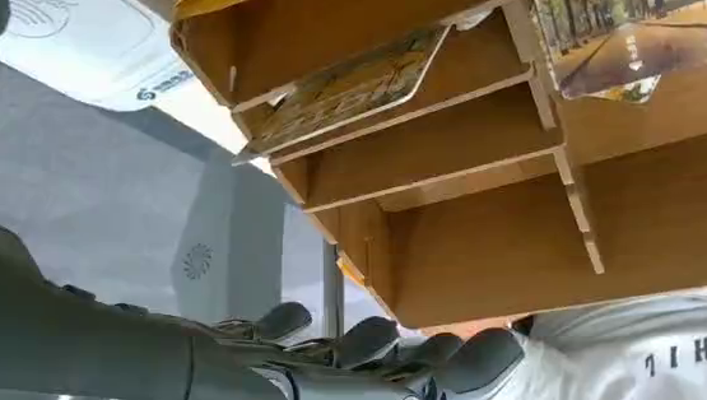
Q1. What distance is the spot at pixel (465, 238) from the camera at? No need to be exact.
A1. 28 centimeters

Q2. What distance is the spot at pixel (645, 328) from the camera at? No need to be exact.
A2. 76 centimeters

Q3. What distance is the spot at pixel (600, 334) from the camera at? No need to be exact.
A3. 76 centimeters

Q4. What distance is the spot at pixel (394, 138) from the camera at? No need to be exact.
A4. 23 centimeters

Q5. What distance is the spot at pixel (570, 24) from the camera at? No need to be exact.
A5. 22 centimeters

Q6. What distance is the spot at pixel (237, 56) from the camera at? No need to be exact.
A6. 22 centimeters

